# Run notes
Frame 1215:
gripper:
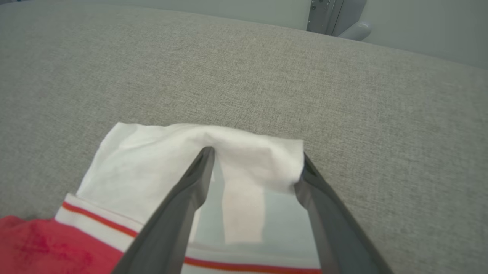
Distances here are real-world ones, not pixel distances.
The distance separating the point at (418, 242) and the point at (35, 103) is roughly 297mm.
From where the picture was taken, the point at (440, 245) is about 92mm away.
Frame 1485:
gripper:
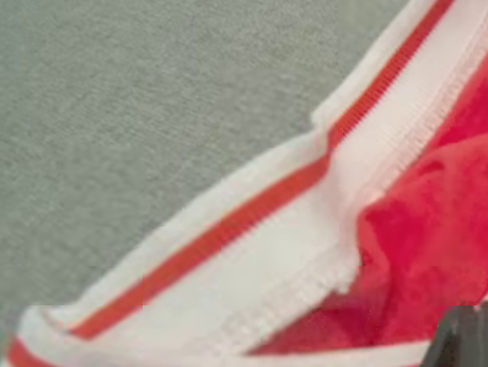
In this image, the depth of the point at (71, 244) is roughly 173mm.
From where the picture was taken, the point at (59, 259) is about 172mm away.
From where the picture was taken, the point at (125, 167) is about 189mm away.
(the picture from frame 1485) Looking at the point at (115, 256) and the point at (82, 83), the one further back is the point at (82, 83).
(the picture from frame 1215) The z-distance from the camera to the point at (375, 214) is 102mm.
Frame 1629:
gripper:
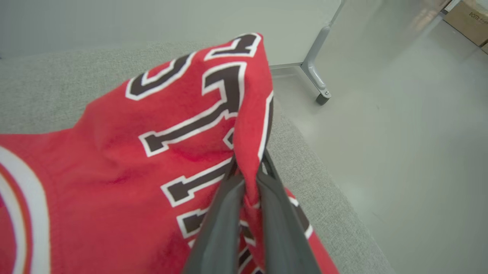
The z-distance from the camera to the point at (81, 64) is 186mm.
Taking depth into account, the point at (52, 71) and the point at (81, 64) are 26mm apart.
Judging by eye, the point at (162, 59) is 218mm from the camera.
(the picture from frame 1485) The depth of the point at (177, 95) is 206mm.
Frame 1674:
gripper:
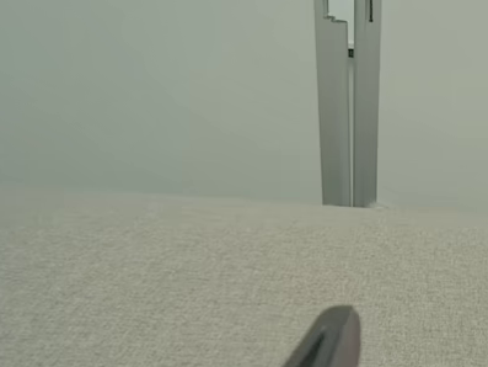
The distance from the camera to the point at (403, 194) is 723mm.
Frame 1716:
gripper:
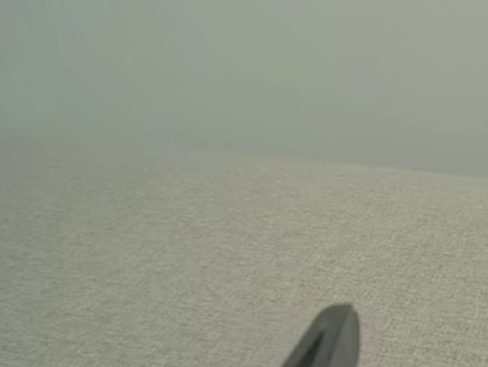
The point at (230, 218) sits 419mm from the camera.
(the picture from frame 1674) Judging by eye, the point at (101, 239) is 443mm from the camera.
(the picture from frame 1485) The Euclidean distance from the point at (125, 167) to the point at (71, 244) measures 28mm.
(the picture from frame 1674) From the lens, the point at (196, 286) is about 380mm away.
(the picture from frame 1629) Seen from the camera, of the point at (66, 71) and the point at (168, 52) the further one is the point at (168, 52).
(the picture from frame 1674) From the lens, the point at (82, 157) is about 821mm away.
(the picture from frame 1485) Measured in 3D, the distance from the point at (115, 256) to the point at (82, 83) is 82mm.
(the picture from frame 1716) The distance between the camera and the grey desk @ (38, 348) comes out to 326mm.
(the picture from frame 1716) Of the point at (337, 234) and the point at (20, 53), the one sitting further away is the point at (20, 53).
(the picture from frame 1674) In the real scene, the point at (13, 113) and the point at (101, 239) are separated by 431mm, point to point.
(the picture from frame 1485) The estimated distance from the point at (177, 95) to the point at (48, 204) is 49mm.
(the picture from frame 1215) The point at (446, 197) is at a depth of 102mm.
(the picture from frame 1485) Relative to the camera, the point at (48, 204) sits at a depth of 188mm.
